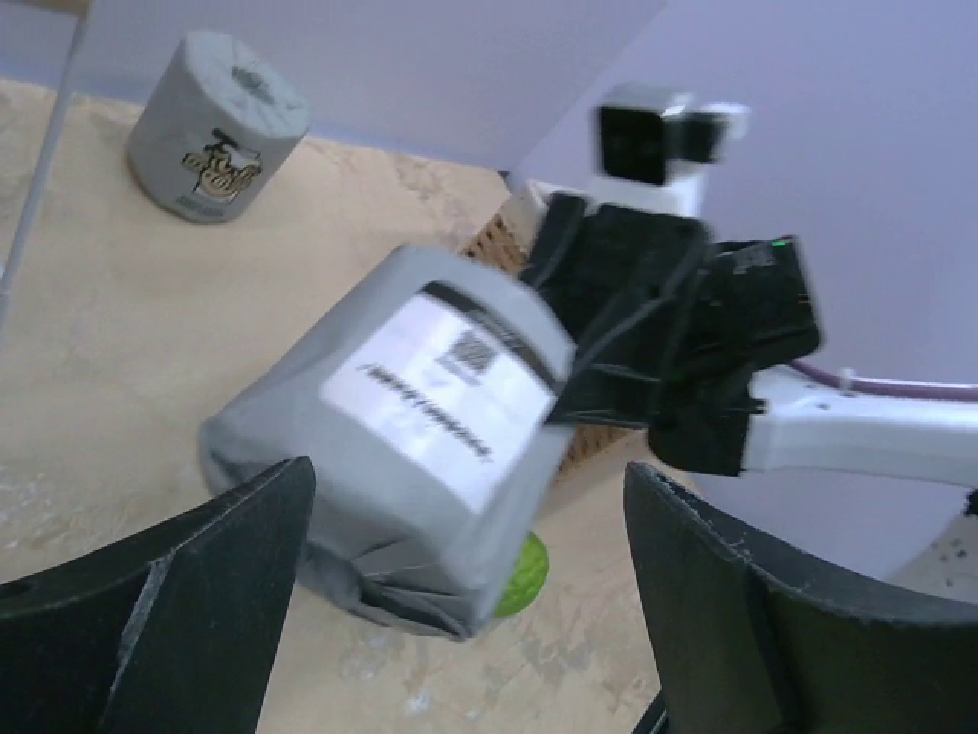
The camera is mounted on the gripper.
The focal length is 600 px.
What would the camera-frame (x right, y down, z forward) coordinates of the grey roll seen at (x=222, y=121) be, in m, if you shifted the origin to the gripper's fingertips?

(-0.197, -0.210, 0.290)

